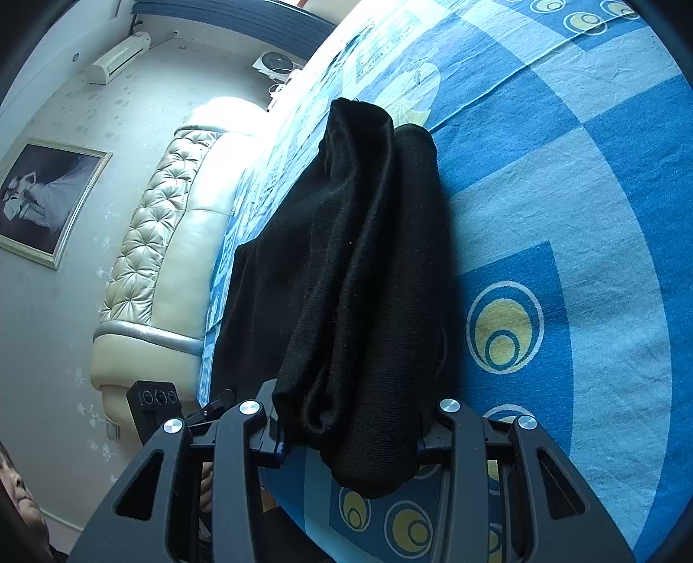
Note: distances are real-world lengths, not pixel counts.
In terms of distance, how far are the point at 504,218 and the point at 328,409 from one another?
10.5cm

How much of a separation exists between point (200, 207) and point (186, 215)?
84 mm

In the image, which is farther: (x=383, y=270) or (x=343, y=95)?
(x=343, y=95)

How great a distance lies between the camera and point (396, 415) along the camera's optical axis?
7.8 cm

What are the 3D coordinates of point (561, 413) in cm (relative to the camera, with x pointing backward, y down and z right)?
(-6.1, 4.2, 7.2)

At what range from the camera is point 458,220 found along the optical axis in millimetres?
121

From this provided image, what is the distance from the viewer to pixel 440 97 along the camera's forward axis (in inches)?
5.74

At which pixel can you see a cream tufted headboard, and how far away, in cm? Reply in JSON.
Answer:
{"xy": [152, 243], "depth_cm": 98.2}

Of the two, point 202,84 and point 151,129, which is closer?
point 151,129

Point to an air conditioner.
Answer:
[119,59]

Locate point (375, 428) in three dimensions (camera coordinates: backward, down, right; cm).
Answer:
(-7.8, 4.5, 0.8)

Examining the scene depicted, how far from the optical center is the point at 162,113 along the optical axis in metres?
1.312

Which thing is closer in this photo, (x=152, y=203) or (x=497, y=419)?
(x=497, y=419)

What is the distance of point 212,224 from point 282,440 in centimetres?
126.5

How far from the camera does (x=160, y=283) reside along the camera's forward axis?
94.1 centimetres

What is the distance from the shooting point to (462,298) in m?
0.110

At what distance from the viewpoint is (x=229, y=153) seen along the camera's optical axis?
125.7 cm

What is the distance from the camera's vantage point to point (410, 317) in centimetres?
8.9

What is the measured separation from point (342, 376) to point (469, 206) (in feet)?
0.319
